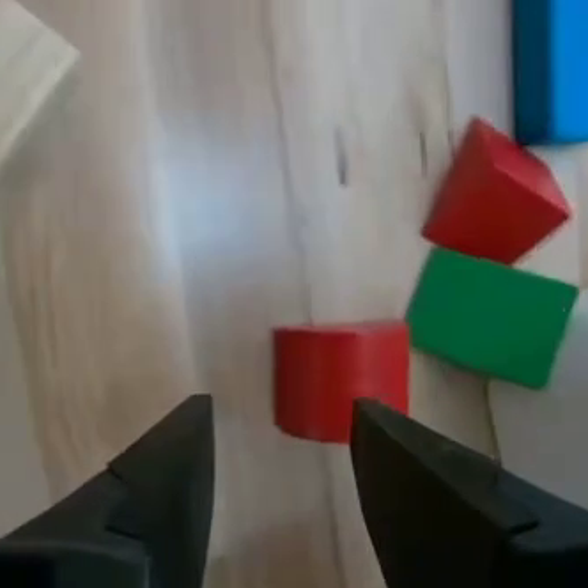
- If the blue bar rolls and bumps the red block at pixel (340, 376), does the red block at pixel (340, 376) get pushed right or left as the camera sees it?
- Left
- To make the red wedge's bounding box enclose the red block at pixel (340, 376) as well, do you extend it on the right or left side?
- Left
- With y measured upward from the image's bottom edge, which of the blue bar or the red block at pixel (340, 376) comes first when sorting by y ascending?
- The red block
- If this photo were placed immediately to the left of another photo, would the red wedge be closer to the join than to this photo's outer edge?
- Yes
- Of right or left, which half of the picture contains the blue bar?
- Right
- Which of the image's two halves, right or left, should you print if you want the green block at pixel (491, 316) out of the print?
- Left
